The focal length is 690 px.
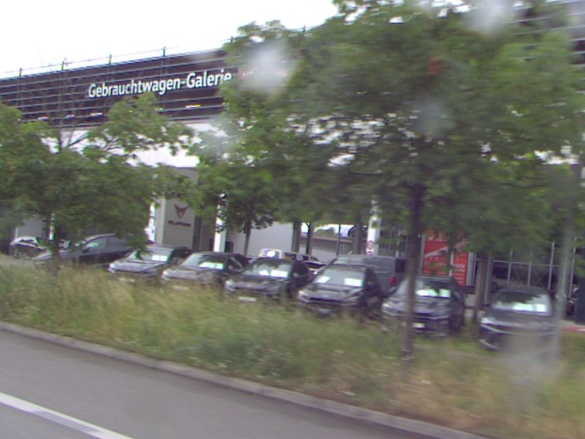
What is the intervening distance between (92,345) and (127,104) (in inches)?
231

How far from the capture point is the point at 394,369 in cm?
934

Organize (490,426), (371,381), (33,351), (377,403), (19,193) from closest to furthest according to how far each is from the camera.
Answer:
1. (490,426)
2. (377,403)
3. (371,381)
4. (33,351)
5. (19,193)

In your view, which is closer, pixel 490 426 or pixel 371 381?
pixel 490 426

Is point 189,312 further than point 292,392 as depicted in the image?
Yes

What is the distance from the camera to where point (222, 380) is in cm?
1003

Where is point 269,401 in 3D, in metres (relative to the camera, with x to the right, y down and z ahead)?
(-0.30, 2.35, 9.18)

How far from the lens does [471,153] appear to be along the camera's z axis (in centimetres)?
933

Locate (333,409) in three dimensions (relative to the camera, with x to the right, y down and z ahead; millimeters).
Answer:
(518, 2344, 8669)

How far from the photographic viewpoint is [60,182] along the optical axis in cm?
1491

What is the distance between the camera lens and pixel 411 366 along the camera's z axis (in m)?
10.1

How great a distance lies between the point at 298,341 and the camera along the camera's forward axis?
10628mm

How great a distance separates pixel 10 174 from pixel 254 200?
11113 millimetres

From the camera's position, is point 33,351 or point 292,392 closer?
point 292,392

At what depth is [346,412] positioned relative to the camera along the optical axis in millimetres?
8516

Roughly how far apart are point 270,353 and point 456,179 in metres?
3.76

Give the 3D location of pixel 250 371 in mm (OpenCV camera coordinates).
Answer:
(-600, 2152, 10151)

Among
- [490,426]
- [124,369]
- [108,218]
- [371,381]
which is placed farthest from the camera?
[108,218]

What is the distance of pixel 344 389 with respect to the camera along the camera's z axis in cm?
900

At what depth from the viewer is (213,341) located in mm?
11342

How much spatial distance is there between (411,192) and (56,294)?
7.77m

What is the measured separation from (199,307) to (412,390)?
18.1 ft

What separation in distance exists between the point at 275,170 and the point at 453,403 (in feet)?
13.9
